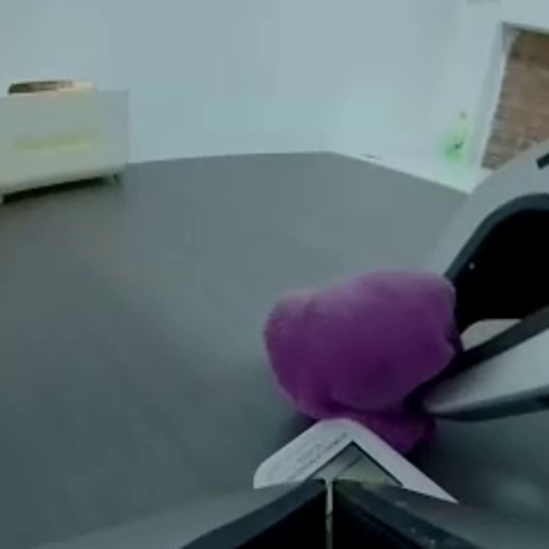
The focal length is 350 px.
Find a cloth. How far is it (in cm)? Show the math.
Position in the image: (361, 347)
Edges: (273, 310), (443, 372)
Span in the image = √((443 - 273)² + (372 - 310)²) = 181 px
Real span ≈ 6.3 cm
Distance from the camera = focal length × real span / span in the image = 350 × 6.3 / 181 = 12.2 cm
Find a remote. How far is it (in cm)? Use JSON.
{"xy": [357, 459], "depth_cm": 12.7}
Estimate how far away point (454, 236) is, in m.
0.142
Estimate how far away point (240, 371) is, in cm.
18.2
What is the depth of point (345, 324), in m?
0.113
